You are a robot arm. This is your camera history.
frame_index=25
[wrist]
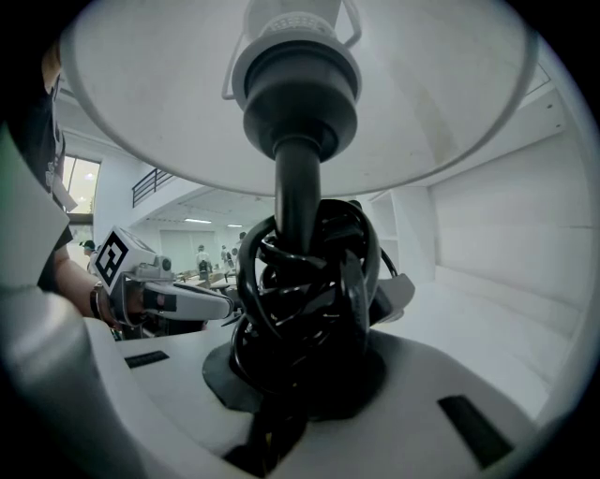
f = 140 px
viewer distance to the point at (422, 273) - 23.8 inches.
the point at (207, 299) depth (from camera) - 5.5 inches.
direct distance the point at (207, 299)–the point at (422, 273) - 35.0 inches.
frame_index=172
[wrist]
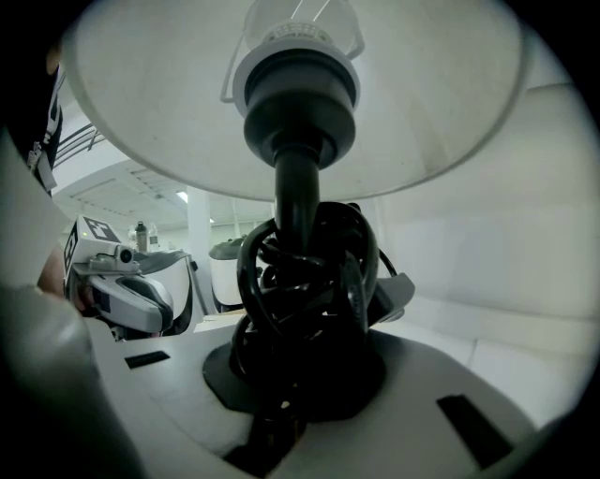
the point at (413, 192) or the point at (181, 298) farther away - The point at (181, 298).
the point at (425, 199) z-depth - 10.8 inches.
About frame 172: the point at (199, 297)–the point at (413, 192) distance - 59.9 inches.
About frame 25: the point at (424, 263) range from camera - 23.7 inches.
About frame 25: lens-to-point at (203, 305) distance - 5.3 inches.
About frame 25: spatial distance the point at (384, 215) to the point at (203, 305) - 40.3 inches.
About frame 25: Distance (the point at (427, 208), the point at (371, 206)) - 13.9 inches.
